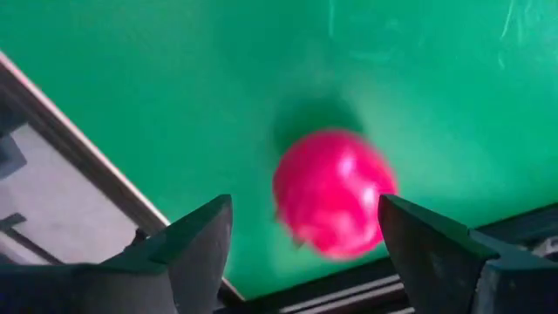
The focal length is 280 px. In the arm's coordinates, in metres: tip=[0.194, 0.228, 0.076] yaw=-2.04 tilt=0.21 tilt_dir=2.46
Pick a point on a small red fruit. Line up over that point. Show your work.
Small red fruit: at (331, 205)
Spot straight below the gripper: (309, 137)
Offset right in the picture ≈ 0.011 m
Offset up in the picture ≈ -0.025 m
Picture right, in the arm's axes = (cos(yaw), sin(yaw)) = (cos(-2.04), sin(-2.04)) = (-0.452, -0.892)
Picture up, in the arm's axes = (-sin(yaw), cos(yaw)) = (0.892, -0.452)
Move = offset right × picture right + offset up × picture up = 0.011 × (-0.452, -0.892) + (-0.025) × (0.892, -0.452) = (-0.027, 0.001) m
Goal = tip + move = (0.194, 0.228) + (-0.027, 0.001) = (0.167, 0.229) m
Distance to move = √((-0.027)² + 0.001²) = 0.027 m
Already lined up (within 0.02 m)? 0.027 ≥ 0.02, so no
